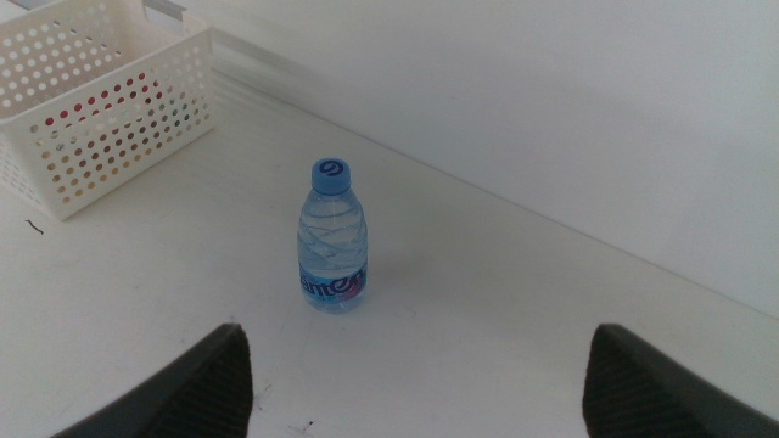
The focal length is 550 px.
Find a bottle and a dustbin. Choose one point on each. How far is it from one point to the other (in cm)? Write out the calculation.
Bottle: pixel (331, 237), depth ≈ 47.0 cm
Dustbin: pixel (105, 99), depth ≈ 56.4 cm
Offset in the image plane ≈ 27.7 cm
Depth offset = 56.4 - 47.0 = 9.4 cm
Straight-line distance = √(offset in the image plane² + depth offset²) = √(27.7² + 9.4²) = 29.3 cm
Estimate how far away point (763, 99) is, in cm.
46.1
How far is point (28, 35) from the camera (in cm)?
63.3
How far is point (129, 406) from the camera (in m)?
0.083
